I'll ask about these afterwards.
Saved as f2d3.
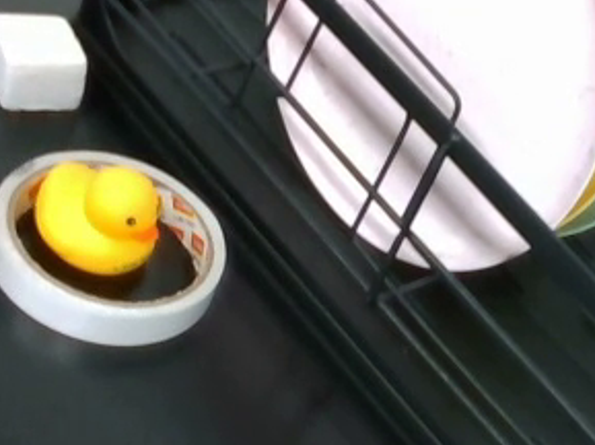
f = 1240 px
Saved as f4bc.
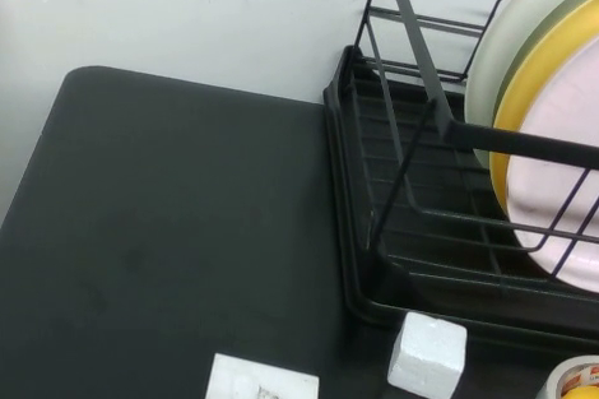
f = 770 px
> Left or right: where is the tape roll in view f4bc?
right
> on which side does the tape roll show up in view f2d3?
left
